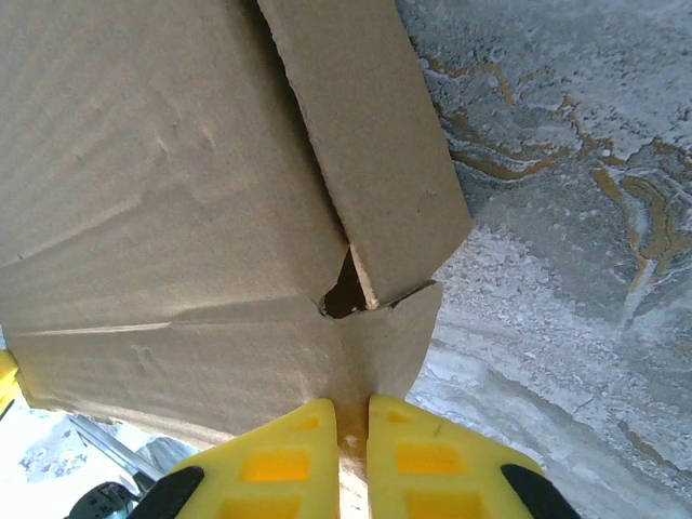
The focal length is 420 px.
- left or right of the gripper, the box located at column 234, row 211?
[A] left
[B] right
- A
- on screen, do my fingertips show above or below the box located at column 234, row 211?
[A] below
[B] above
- A
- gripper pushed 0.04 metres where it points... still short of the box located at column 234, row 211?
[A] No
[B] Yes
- A
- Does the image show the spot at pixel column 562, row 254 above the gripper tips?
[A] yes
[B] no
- A
